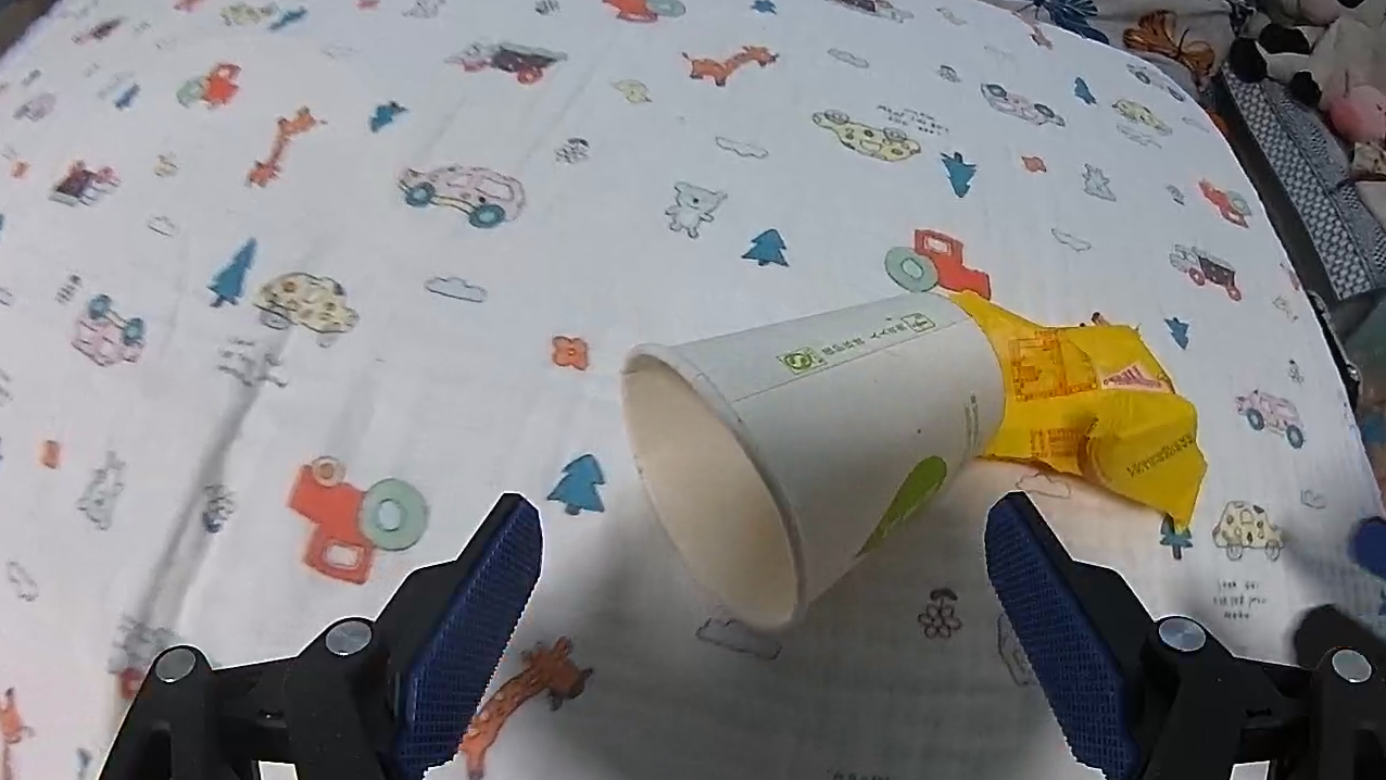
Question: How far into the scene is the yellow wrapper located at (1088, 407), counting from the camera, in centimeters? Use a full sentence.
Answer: The distance between the camera and the yellow wrapper located at (1088, 407) comes out to 19.1 centimeters.

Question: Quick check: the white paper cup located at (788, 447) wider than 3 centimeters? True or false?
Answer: true

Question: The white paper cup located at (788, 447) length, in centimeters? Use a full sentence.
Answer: In real life, the white paper cup located at (788, 447) is about 9.5 centimeters long.

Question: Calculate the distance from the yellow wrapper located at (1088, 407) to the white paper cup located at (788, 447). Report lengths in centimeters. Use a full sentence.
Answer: The Euclidean distance from the yellow wrapper located at (1088, 407) to the white paper cup located at (788, 447) measures 11.6 centimeters.

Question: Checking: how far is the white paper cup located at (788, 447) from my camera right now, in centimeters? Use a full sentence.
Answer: The estimated depth of the white paper cup located at (788, 447) from the camera is 12.9 centimeters.

